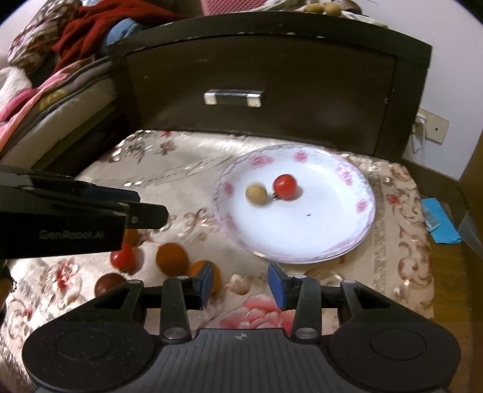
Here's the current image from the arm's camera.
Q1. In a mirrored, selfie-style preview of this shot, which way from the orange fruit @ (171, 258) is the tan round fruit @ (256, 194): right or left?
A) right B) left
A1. B

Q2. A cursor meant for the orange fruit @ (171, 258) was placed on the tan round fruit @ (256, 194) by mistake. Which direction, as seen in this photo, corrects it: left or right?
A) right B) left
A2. B

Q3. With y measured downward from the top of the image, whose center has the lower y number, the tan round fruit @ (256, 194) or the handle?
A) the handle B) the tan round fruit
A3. A

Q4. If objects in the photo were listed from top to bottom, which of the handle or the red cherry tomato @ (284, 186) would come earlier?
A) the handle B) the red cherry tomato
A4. A

